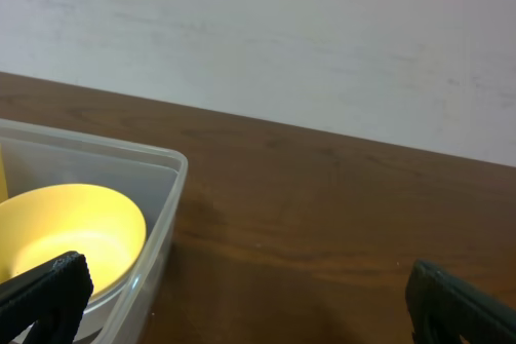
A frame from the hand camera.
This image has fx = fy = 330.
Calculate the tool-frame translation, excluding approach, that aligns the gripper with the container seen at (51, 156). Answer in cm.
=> Move 16.7 centimeters left and 4.4 centimeters down.
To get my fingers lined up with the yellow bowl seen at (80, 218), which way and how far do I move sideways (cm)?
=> Approximately 14.0 centimeters left.
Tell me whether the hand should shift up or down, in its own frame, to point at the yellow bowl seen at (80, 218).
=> Move the gripper down.
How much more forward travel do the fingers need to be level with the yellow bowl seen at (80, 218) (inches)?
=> About 6.5 inches along the axis.
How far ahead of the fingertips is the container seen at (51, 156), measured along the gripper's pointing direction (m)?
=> Still 0.190 meters.
